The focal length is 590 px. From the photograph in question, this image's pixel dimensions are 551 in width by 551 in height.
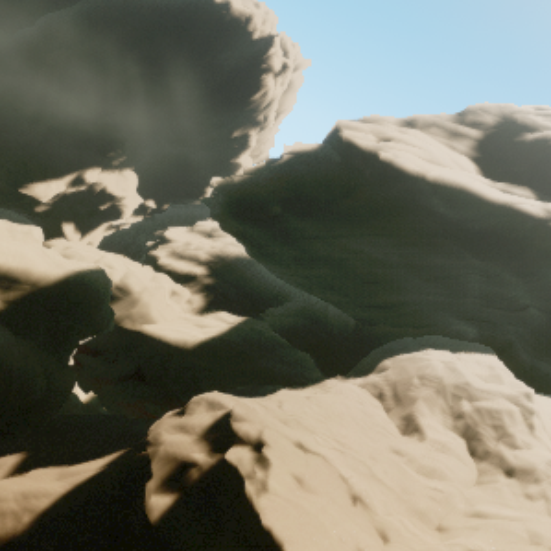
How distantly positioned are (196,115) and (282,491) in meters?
51.4

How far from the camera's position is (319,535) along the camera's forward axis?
9913mm

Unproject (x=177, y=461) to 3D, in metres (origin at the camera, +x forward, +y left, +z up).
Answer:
(11.82, 1.59, -3.17)

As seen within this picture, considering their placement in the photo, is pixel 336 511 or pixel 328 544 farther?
pixel 336 511

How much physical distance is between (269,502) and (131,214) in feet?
168

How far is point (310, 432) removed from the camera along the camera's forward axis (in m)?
12.6

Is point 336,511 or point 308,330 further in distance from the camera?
point 308,330

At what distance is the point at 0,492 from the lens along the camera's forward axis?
12.1 m

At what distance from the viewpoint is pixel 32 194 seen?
1797 inches

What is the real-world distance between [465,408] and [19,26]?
183 feet

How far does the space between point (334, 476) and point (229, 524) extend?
6.22 feet

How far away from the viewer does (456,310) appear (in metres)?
29.7

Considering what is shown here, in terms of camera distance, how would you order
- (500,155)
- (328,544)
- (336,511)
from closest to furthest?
(328,544) < (336,511) < (500,155)

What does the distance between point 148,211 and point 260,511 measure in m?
52.9

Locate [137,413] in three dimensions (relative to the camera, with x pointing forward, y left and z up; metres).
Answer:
(39.11, 7.70, -7.69)

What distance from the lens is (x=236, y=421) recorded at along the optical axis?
12.5m

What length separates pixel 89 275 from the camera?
28.8 meters

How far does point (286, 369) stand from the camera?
38.6 metres

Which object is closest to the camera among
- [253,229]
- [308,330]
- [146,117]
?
[253,229]

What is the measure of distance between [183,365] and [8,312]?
1531cm

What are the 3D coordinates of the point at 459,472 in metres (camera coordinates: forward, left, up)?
(12.81, -3.95, -4.04)

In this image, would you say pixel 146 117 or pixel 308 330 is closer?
pixel 308 330

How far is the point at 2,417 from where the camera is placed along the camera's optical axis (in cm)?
2512
